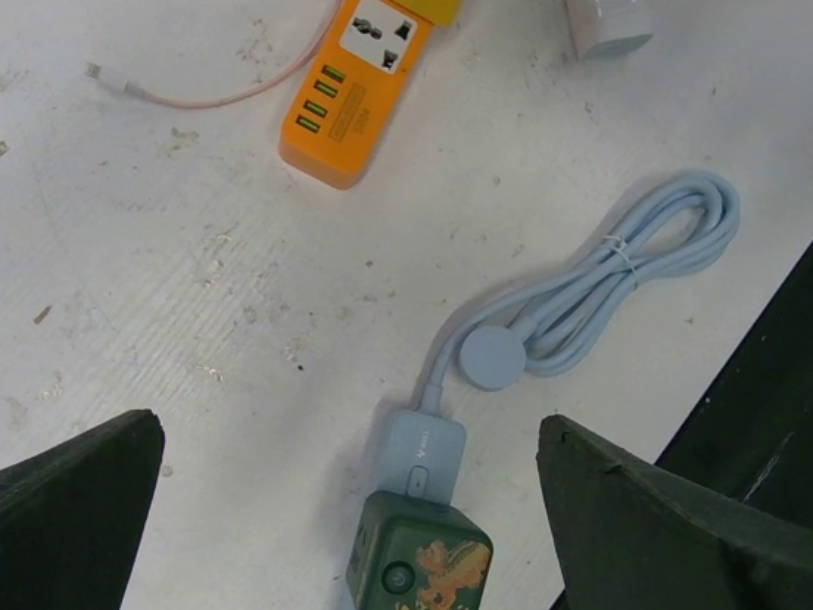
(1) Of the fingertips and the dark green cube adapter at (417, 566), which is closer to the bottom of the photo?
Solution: the dark green cube adapter at (417, 566)
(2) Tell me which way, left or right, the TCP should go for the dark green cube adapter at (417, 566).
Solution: right
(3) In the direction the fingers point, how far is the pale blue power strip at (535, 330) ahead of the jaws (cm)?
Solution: 16.3
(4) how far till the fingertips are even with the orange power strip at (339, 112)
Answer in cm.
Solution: 23.5
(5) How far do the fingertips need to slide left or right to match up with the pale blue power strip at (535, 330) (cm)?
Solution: right 9.9
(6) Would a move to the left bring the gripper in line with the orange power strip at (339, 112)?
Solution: yes
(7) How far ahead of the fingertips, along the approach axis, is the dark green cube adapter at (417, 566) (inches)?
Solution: 1.1
